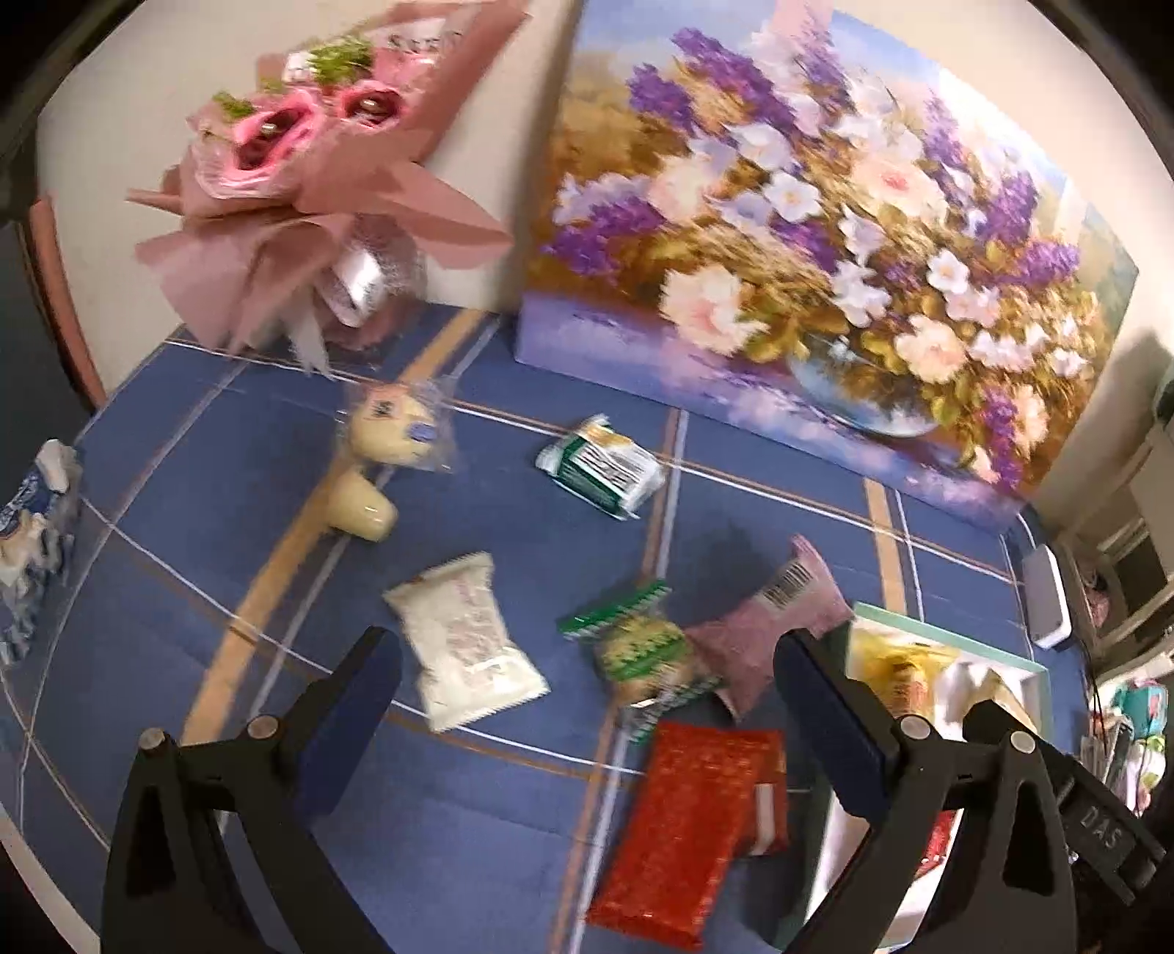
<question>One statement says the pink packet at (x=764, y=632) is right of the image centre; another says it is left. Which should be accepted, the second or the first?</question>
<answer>the first</answer>
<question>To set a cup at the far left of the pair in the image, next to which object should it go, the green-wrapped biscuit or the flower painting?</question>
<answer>the green-wrapped biscuit</answer>
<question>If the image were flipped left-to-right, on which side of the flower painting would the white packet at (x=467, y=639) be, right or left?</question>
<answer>right</answer>
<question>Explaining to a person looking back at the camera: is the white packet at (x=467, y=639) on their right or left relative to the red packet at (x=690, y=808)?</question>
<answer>right</answer>
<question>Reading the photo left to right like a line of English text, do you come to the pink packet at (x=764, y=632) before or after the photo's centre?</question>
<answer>after</answer>
